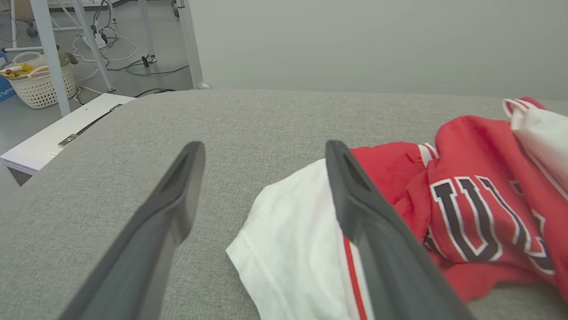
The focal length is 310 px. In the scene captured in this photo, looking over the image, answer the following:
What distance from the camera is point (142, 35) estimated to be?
1.843 metres

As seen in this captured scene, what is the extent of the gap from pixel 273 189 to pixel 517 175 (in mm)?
160

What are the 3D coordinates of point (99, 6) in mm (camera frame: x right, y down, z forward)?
(-1526, -1268, 2234)

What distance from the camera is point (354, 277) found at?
18.4cm

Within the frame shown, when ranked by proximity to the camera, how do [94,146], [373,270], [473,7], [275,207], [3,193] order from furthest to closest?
[3,193] > [473,7] > [94,146] > [275,207] > [373,270]

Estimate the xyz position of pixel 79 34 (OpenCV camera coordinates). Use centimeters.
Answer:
(-144.9, -88.8, 192.4)

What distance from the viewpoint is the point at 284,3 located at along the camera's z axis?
56.5 cm

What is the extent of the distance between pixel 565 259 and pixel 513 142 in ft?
0.251

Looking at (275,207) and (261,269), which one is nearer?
(261,269)

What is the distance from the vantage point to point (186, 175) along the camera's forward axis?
0.283ft

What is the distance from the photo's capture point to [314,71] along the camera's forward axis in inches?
25.51

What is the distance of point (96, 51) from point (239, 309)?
4.341 ft

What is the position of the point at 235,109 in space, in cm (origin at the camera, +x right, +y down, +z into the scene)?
(-6.2, -6.4, 37.6)

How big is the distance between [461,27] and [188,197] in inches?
24.79

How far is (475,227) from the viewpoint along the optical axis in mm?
185

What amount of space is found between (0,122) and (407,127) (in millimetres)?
1479

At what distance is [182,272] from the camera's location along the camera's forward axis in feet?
0.681

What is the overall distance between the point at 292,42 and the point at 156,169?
1.425 ft

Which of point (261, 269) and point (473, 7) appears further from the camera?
point (473, 7)

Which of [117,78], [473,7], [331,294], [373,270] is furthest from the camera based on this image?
[117,78]

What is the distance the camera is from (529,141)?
21.8 cm

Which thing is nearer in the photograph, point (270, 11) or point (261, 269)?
point (261, 269)

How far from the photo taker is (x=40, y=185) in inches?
11.43
